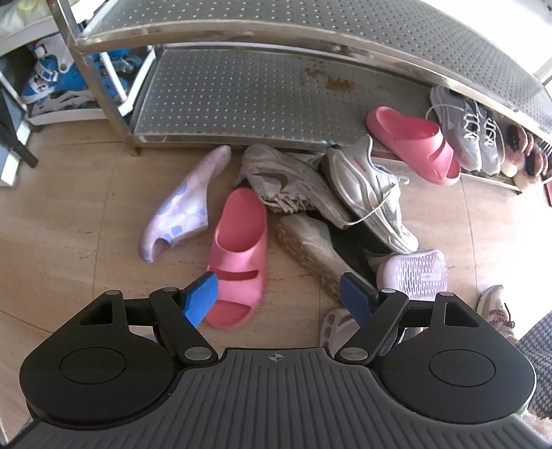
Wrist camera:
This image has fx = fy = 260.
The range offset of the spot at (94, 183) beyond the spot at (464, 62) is one hundred seventy-seven millimetres.
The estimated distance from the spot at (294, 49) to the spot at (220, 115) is two hundred eighty-three millimetres.
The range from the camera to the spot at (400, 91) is five hundred eighty-eight millimetres.
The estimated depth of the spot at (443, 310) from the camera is seventy-four millimetres.
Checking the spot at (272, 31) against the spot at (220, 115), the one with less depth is the spot at (272, 31).
